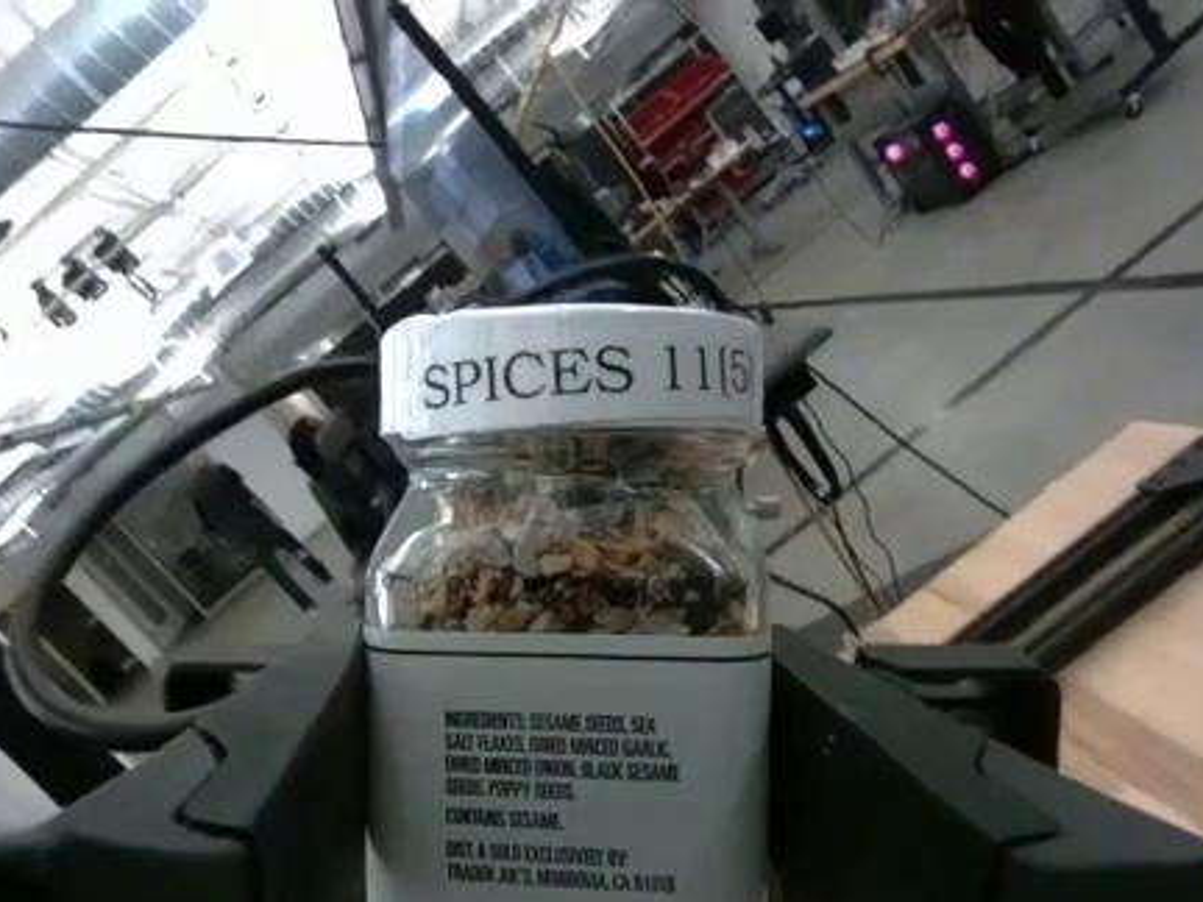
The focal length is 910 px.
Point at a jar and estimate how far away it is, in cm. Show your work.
Pixel: (566, 641)
Opposite edges: (363, 652), (772, 652)
Apparent size = 772 − 363 = 409 px
Real size ≈ 4.1 cm
Depth = focal length × real size / apparent size = 910 × 4.1 / 409 = 9.1 cm
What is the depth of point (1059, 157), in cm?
410.1
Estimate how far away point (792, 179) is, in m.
5.189
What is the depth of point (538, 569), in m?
0.088
